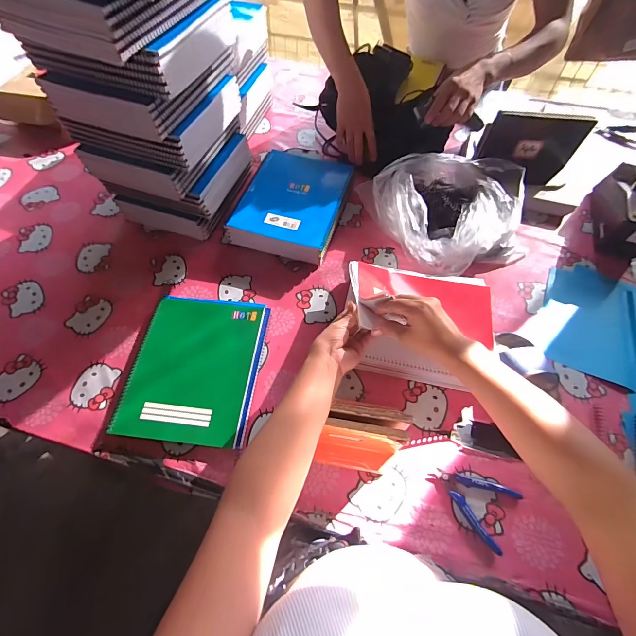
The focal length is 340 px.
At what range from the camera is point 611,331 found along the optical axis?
0.629 metres

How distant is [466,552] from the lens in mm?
461

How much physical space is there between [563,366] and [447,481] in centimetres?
30.6

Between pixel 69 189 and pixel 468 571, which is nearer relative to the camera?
pixel 468 571

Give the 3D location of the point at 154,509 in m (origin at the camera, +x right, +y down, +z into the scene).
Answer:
(-0.722, 0.846, 1.480)

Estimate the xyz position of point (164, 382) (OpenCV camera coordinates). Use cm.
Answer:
(-25.8, 10.9, 56.3)

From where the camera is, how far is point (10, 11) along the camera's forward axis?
43.5 cm

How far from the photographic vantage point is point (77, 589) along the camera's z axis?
1.270 m

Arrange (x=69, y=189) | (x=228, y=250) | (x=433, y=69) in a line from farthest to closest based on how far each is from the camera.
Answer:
(x=433, y=69) > (x=69, y=189) > (x=228, y=250)

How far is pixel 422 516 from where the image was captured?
0.482m

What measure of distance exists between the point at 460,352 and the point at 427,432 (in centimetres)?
19.7

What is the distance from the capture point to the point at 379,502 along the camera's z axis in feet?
1.609

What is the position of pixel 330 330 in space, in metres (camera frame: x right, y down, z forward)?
(0.018, 0.018, 0.480)

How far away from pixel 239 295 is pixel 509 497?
562 mm

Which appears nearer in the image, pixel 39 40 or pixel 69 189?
pixel 39 40

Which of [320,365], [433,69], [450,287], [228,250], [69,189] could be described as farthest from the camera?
[433,69]

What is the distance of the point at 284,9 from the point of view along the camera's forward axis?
62.70 inches

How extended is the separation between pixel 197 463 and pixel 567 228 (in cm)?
89.4

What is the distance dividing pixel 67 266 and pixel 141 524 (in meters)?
1.277

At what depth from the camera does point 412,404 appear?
0.562 meters

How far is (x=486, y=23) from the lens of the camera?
841mm

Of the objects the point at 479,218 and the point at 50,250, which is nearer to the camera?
the point at 479,218

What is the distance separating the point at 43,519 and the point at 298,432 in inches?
57.21
